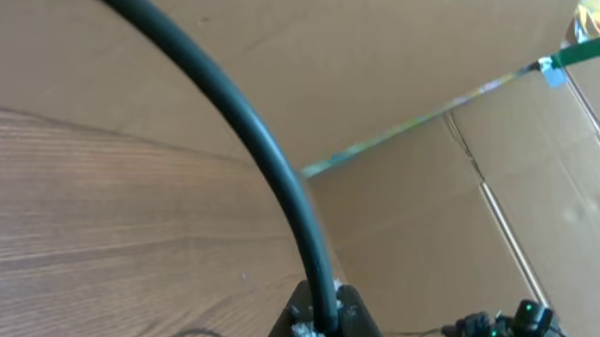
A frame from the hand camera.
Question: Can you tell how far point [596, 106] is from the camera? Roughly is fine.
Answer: 107 centimeters

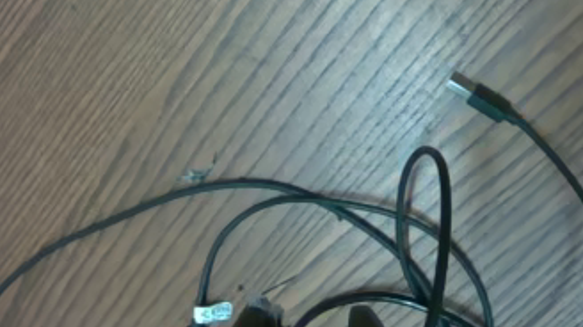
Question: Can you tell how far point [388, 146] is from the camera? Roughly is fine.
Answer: 28 centimeters

